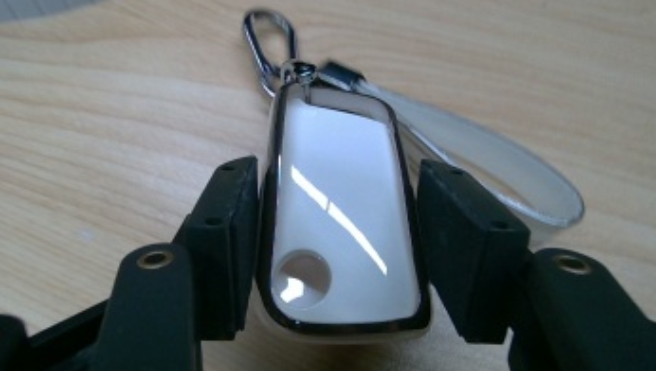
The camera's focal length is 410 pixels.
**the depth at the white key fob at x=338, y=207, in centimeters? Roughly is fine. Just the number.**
10

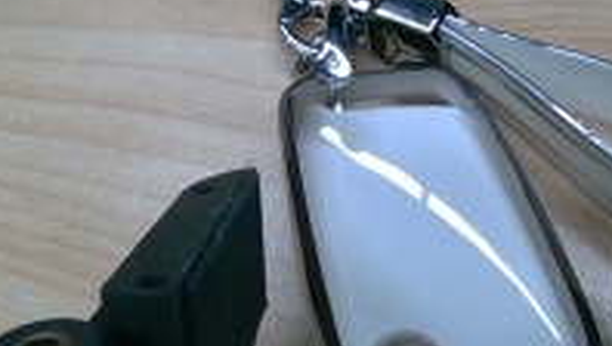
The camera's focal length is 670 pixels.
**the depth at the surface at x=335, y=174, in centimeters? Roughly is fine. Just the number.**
11

